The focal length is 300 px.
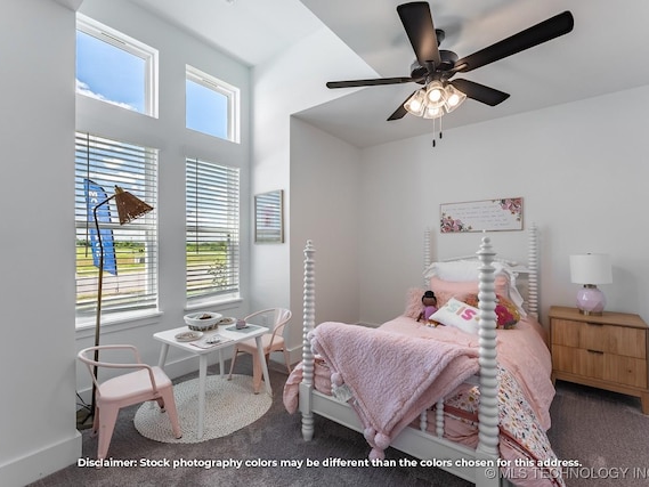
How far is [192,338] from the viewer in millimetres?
2212

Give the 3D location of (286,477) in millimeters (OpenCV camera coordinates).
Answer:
(-208, 1305, 1676)

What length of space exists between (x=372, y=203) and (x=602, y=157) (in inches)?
94.6

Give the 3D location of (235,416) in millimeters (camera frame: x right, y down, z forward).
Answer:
(-659, 1290, 2241)

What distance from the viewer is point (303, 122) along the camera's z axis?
337 centimetres

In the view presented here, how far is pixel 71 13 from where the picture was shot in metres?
1.82

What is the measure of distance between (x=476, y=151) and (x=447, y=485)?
313 centimetres

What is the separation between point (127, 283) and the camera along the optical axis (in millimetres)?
2739

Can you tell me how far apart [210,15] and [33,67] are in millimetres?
1688

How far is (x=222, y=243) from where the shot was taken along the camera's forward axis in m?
3.46

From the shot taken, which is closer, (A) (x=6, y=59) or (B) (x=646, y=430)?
(A) (x=6, y=59)

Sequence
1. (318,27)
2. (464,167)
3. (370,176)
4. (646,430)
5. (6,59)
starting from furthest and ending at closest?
(370,176) → (464,167) → (318,27) → (646,430) → (6,59)

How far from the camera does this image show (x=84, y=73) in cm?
250

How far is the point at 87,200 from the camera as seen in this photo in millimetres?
2339

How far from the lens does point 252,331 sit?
2.42 m

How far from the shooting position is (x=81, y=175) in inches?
96.5

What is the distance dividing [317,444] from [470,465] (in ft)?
3.13

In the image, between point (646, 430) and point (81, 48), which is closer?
point (646, 430)

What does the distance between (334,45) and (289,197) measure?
1.50 metres

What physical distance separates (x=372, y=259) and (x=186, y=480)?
3.07 meters

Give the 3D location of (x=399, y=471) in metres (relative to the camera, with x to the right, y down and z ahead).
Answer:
(0.43, 1.31, 1.71)

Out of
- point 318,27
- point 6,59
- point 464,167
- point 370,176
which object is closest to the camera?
point 6,59

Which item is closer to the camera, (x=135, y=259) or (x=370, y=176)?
(x=135, y=259)
